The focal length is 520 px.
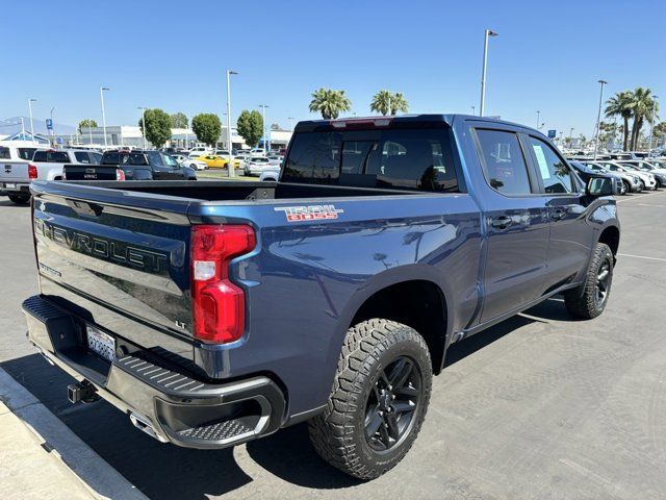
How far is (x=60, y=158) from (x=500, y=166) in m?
16.9

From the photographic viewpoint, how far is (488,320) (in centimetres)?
380

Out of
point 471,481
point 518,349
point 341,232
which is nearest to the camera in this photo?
point 341,232

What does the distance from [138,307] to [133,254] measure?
24 centimetres

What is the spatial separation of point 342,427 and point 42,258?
6.77 ft

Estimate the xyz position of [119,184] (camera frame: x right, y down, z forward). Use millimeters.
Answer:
(-1525, -464, 3736)

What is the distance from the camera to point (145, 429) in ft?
7.41

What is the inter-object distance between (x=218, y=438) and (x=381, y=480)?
1.19 metres

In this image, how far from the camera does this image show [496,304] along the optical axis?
149 inches

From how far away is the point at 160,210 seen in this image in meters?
2.12

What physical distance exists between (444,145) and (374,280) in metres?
1.38

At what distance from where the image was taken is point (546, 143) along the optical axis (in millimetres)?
4531

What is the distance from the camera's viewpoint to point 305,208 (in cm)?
229

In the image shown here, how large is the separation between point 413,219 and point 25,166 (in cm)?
1576

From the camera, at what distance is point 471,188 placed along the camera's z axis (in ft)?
11.2

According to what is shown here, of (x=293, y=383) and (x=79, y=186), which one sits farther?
(x=79, y=186)

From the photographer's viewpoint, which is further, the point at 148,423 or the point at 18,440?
the point at 18,440

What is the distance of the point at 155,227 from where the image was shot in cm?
219

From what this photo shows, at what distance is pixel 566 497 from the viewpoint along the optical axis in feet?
8.96

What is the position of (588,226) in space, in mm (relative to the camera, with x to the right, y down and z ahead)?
(2448, -224, 5020)

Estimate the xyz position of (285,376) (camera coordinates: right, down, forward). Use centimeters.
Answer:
(-20, 55, 227)

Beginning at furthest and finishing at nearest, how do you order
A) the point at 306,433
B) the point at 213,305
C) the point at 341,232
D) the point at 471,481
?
the point at 306,433 > the point at 471,481 > the point at 341,232 > the point at 213,305

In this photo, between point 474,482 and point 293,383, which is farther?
point 474,482
